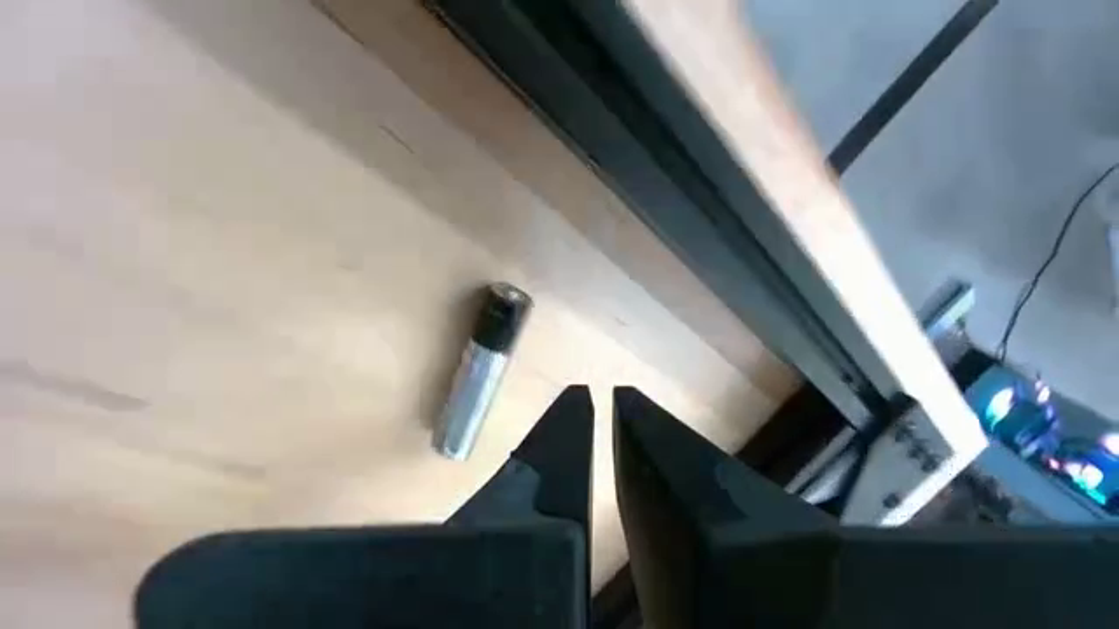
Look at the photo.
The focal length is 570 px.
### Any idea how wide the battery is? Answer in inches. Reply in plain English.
Side to side, the width of the battery is about 0.4 inches.

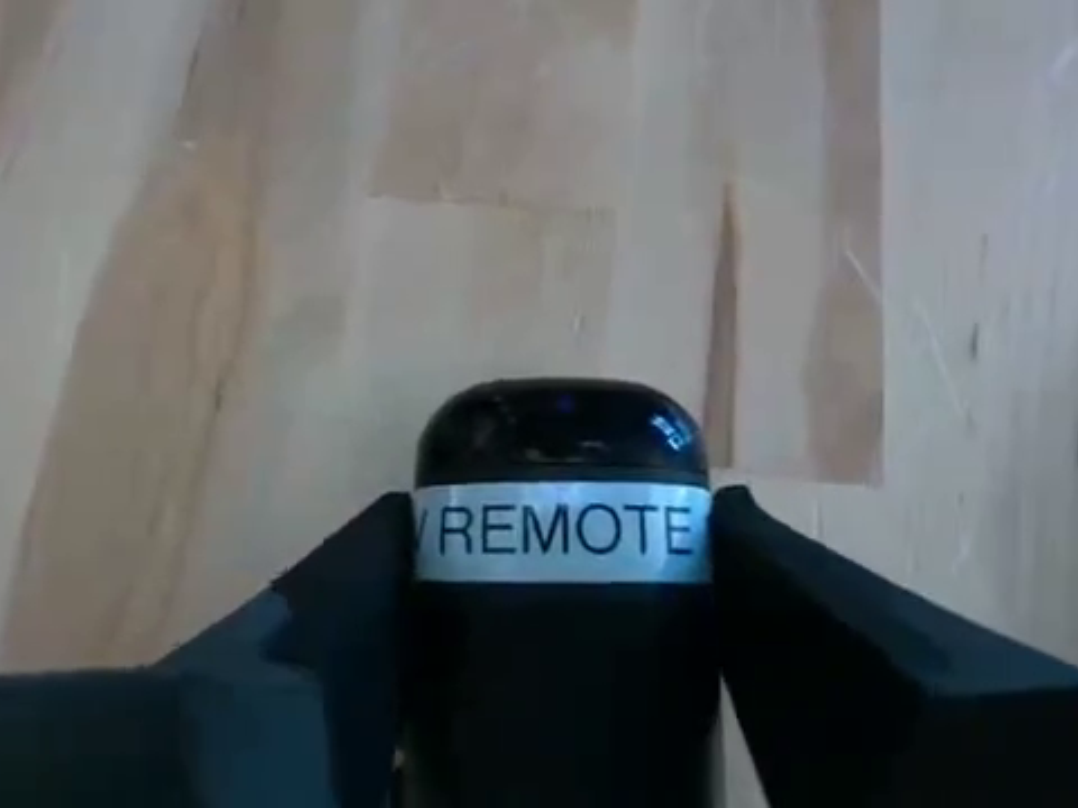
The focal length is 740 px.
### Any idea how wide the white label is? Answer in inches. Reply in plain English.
Side to side, the width of the white label is about 0.4 inches.

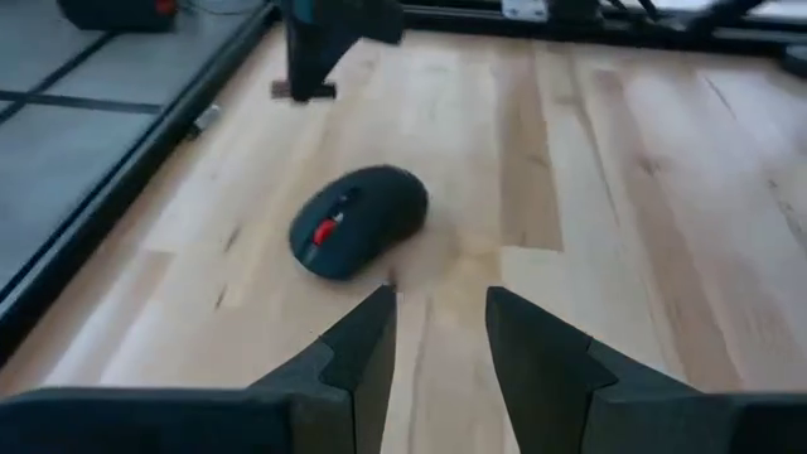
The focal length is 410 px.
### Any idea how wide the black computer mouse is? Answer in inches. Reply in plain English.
Side to side, the width of the black computer mouse is about 2.3 inches.

